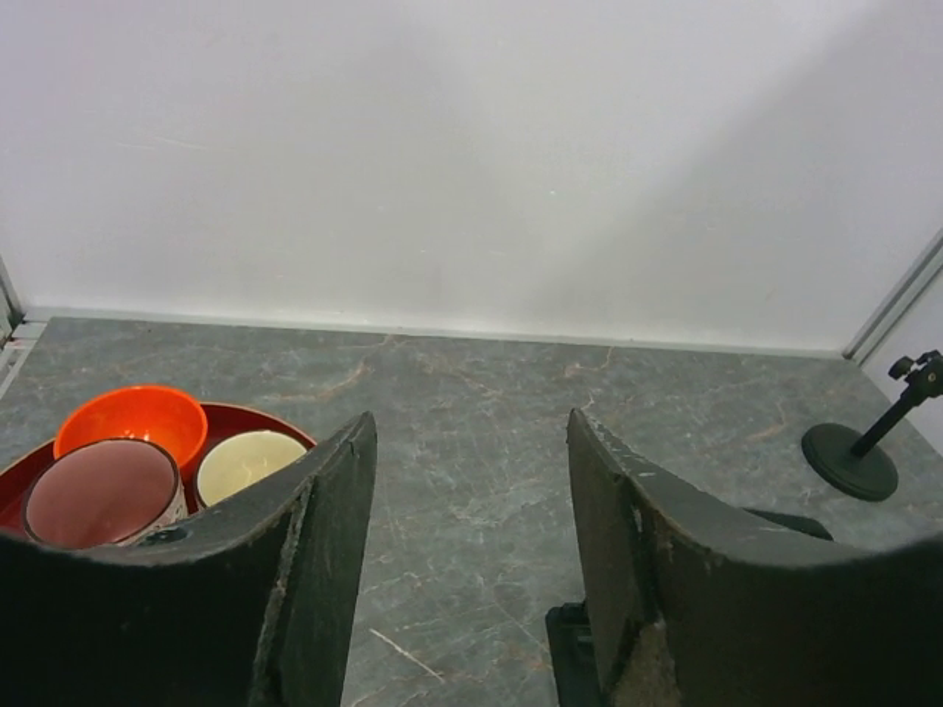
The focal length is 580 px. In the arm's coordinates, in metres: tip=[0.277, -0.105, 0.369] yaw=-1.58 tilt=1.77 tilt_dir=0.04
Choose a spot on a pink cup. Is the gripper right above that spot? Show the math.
Pink cup: pixel (103, 494)
Where the gripper would land: below the image
Gap right in the image ≈ -0.198 m
Gap up in the image ≈ 0.126 m
Image right, in the arm's axes = (cos(yaw), sin(yaw)) = (cos(-1.58), sin(-1.58)) = (-0.009, -1.000)
Image up, in the arm's axes = (-sin(yaw), cos(yaw)) = (1.000, -0.009)
Move = gap right × image right + gap up × image up = -0.198 × (-0.009, -1.000) + 0.126 × (1.000, -0.009) = (0.128, 0.197) m
Goal = tip + move = (0.277, -0.105) + (0.128, 0.197) = (0.405, 0.092) m
Length of the move = √(0.128² + 0.197²) = 0.235 m
Lined up (within 0.02 m)? 0.235 ≥ 0.02, so no
